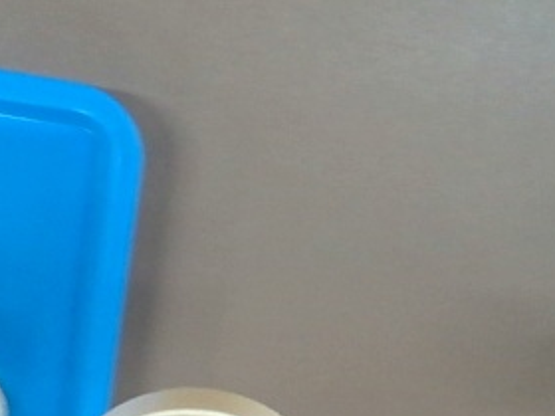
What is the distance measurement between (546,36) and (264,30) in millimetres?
152

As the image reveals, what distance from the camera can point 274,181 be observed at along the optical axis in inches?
16.89

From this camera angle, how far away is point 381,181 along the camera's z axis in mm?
434

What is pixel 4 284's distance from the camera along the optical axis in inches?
16.73

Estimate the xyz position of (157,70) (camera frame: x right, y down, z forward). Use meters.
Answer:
(-0.065, -0.073, 0.413)

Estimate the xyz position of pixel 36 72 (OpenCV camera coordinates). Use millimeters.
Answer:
(-129, -72, 409)

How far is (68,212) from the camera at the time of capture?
1.378ft

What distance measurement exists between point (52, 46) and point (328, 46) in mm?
147

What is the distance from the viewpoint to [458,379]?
45.8cm

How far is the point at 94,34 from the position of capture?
40.8cm

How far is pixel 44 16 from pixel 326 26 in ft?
0.488

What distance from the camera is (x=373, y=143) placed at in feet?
1.408

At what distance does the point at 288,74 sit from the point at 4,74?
0.481ft

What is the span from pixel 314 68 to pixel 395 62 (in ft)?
0.144

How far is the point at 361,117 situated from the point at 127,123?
128 mm

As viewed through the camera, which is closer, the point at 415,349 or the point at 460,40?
the point at 460,40

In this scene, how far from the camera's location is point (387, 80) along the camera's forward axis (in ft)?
1.391

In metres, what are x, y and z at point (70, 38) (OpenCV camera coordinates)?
(-0.110, -0.090, 0.407)

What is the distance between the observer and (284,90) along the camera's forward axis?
0.421 metres

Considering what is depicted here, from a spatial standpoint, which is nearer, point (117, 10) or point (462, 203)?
point (117, 10)
